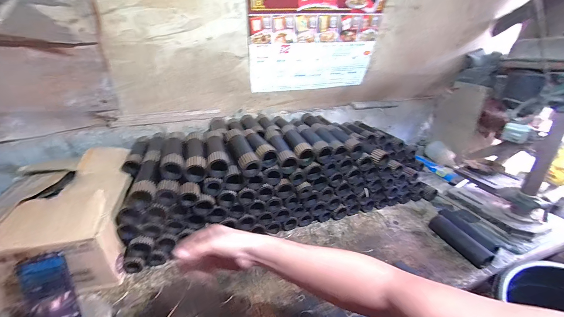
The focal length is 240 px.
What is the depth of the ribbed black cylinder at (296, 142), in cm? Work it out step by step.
Edge pixels: (288, 124), (309, 163)
True size ≈ 14.5 cm
Size in the image = √((309 - 288)² + (163 - 124)²) = 44 px
Depth = focal length · true size / size in the image = 240 · 14.5 / 44 = 79.1 cm
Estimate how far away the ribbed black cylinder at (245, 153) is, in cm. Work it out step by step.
Edge pixels: (231, 130), (255, 175)
True size ≈ 14.9 cm
Size in the image = √((255 - 231)² + (175 - 130)²) = 51 px
Depth = focal length · true size / size in the image = 240 · 14.9 / 51 = 70.1 cm
